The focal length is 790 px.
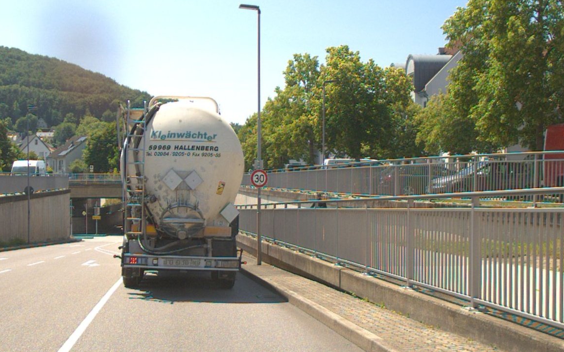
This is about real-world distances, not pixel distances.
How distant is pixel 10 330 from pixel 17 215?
39.0 metres

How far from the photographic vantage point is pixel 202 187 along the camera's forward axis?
15261 millimetres

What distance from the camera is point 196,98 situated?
15992 mm

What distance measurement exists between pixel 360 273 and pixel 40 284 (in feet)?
25.7

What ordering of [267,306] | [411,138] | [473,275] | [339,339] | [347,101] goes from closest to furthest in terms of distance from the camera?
[473,275]
[339,339]
[267,306]
[347,101]
[411,138]

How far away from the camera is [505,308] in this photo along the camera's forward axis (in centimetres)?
837

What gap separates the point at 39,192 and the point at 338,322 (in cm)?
4853

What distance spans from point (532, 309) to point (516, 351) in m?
0.44

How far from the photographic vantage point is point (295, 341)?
983 centimetres

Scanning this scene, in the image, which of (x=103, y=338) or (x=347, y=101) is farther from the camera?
(x=347, y=101)

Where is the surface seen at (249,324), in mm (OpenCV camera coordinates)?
(-478, 2075, 11506)

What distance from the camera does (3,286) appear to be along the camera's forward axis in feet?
55.4

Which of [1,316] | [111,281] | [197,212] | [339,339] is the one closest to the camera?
[339,339]

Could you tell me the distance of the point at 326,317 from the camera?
38.6ft

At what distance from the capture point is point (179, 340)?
9.65 metres

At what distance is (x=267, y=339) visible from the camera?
9.97 meters

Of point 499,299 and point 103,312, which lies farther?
point 103,312

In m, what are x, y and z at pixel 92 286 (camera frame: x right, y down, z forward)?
(-4.22, 2.35, 17.28)

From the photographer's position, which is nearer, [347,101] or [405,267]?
[405,267]

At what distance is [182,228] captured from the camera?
15.0m

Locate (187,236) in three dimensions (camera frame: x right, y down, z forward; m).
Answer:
(-1.84, 1.12, 15.28)

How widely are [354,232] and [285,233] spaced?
8.80 m

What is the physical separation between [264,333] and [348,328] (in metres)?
1.11
